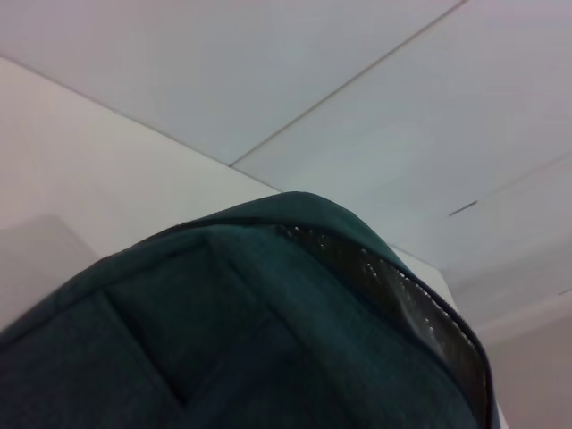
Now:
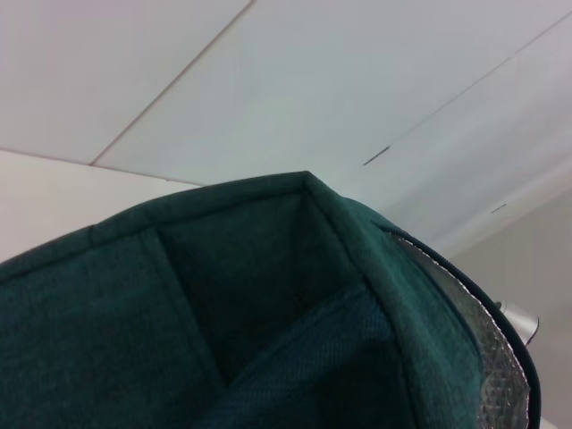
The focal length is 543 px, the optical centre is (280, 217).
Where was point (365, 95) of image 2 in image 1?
[465, 152]
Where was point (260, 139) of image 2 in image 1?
[365, 177]
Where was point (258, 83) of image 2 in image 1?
[379, 125]
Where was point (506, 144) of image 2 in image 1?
out of view
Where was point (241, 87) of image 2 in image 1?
[364, 126]
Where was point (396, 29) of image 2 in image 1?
[506, 97]
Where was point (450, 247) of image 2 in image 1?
[511, 327]
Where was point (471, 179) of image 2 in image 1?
[545, 257]
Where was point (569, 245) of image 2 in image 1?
out of view
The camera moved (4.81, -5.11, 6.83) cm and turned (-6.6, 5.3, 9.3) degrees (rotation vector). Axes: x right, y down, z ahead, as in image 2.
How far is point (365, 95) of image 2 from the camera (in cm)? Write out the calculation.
Same point in image 1: (465, 152)
Lens distortion: small
With the camera's turn undone = (465, 152) rotated by (6.6, -5.3, -9.3) degrees = (396, 65)
Shift in x = 396 − 365 = 31 px
Pixels from centre = 396 − 280 = 116 px
Depth = (focal length × move right − pixels from centre × move ahead) ÷ shift = (543 × 4.81 − 116 × 6.83) ÷ 31 = (2611.83 − 792.28) ÷ 31 = 1819.55 ÷ 31 = 58.7 cm
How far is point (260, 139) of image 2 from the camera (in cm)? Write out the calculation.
Same point in image 1: (365, 177)
Lens distortion: small
With the camera's turn undone = (365, 177) rotated by (6.6, -5.3, -9.3) degrees = (303, 105)
Shift in x = 303 − 260 = 43 px
Pixels from centre = 303 − 280 = 23 px
Depth = (focal length × move right − pixels from centre × move ahead) ÷ shift = (543 × 4.81 − 23 × 6.83) ÷ 43 = (2611.83 − 157.09) ÷ 43 = 2454.74 ÷ 43 = 57.1 cm
